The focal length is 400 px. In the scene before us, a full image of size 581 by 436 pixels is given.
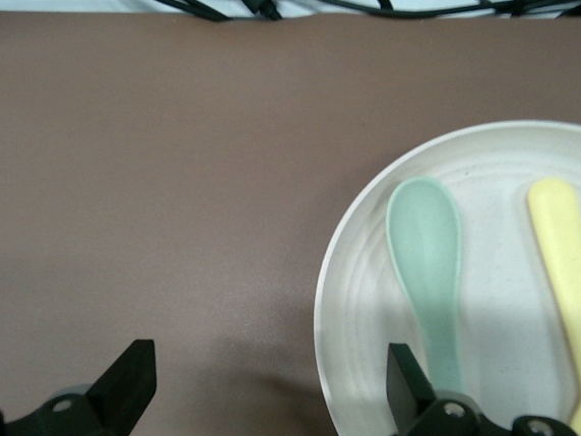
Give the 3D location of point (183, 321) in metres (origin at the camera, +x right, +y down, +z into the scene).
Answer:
(-0.060, 0.058, 0.220)

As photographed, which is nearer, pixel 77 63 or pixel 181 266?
pixel 181 266

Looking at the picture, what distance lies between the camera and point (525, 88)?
0.227 metres

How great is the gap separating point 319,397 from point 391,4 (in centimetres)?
24.6

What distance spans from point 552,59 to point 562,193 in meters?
0.089

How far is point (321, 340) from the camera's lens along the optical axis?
191mm

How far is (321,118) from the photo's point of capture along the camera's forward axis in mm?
243

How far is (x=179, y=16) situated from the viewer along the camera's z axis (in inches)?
11.23

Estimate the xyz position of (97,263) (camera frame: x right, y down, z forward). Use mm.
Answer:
(-117, 28, 239)

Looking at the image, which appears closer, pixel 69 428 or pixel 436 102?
pixel 69 428

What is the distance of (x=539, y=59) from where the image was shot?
0.231 metres

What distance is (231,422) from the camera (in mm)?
201

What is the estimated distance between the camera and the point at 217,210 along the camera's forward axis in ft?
0.775

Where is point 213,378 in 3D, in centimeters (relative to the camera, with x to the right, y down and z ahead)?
(-4.1, 8.5, 20.8)

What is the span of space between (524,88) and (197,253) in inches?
8.46

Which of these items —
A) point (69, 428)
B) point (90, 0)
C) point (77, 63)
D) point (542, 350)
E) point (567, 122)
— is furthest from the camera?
point (90, 0)

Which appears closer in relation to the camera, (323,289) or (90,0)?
(323,289)

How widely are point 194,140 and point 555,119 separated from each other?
0.215 metres

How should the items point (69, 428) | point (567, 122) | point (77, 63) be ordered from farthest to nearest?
1. point (77, 63)
2. point (567, 122)
3. point (69, 428)

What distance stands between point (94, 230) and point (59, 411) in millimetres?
159

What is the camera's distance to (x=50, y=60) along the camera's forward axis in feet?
0.959

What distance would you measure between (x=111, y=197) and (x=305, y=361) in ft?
0.514

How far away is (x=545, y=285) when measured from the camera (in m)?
0.195
